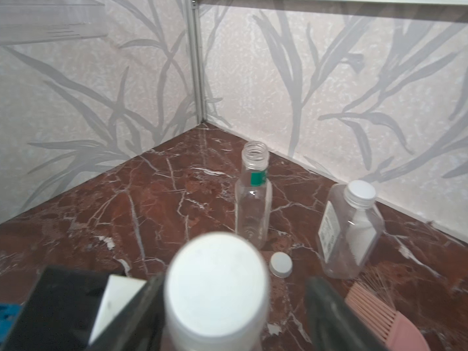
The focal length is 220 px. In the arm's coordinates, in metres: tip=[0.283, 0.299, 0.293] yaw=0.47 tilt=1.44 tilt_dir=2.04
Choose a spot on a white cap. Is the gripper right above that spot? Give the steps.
White cap: at (216, 287)
Where the gripper would land: (236, 285)
Offset right in the image ≈ -0.007 m
Offset up in the image ≈ -0.009 m
Image right, in the arm's axes = (cos(yaw), sin(yaw)) = (cos(0.47), sin(0.47)) = (0.892, 0.453)
Image up, in the arm's axes = (-sin(yaw), cos(yaw)) = (-0.453, 0.892)
Move = offset right · image right + offset up · image up = -0.007 · (0.892, 0.453) + (-0.009) · (-0.453, 0.892) = (-0.002, -0.011) m
New position = tip + move = (0.283, 0.299) + (-0.002, -0.011) = (0.281, 0.288) m
Distance to move = √((-0.002)² + (-0.011)²) = 0.011 m
Lined up (within 0.02 m)? 0.011 < 0.02, so yes
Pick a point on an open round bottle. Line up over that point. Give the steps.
Open round bottle: at (252, 199)
Where the gripper would land: (236, 285)
Offset right in the image ≈ 0.025 m
Offset up in the image ≈ 0.214 m
Image right, in the arm's axes = (cos(yaw), sin(yaw)) = (cos(0.47), sin(0.47)) = (0.892, 0.453)
Image up, in the arm's axes = (-sin(yaw), cos(yaw)) = (-0.453, 0.892)
Move = offset right · image right + offset up · image up = 0.025 · (0.892, 0.453) + 0.214 · (-0.453, 0.892) = (-0.075, 0.202) m
New position = tip + move = (0.283, 0.299) + (-0.075, 0.202) = (0.208, 0.501) m
Distance to move = √((-0.075)² + 0.202²) = 0.215 m
Already lined up (within 0.02 m)? 0.215 ≥ 0.02, so no
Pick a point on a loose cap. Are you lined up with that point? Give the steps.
Loose cap: at (280, 264)
Where the gripper would land: (236, 285)
Offset right in the image ≈ 0.076 m
Offset up in the image ≈ 0.179 m
Image right, in the arm's axes = (cos(yaw), sin(yaw)) = (cos(0.47), sin(0.47)) = (0.892, 0.453)
Image up, in the arm's axes = (-sin(yaw), cos(yaw)) = (-0.453, 0.892)
Move = offset right · image right + offset up · image up = 0.076 · (0.892, 0.453) + 0.179 · (-0.453, 0.892) = (-0.013, 0.194) m
New position = tip + move = (0.283, 0.299) + (-0.013, 0.194) = (0.270, 0.493) m
Distance to move = √((-0.013)² + 0.194²) = 0.194 m
Lined up (within 0.02 m)? 0.194 ≥ 0.02, so no
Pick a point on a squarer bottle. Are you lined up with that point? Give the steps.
Squarer bottle: at (349, 229)
Where the gripper would land: (236, 285)
Offset right in the image ≈ 0.162 m
Offset up in the image ≈ 0.162 m
Image right, in the arm's axes = (cos(yaw), sin(yaw)) = (cos(0.47), sin(0.47)) = (0.892, 0.453)
Image up, in the arm's axes = (-sin(yaw), cos(yaw)) = (-0.453, 0.892)
Move = offset right · image right + offset up · image up = 0.162 · (0.892, 0.453) + 0.162 · (-0.453, 0.892) = (0.071, 0.218) m
New position = tip + move = (0.283, 0.299) + (0.071, 0.218) = (0.354, 0.517) m
Distance to move = √(0.071² + 0.218²) = 0.229 m
Lined up (within 0.02 m)? 0.229 ≥ 0.02, so no
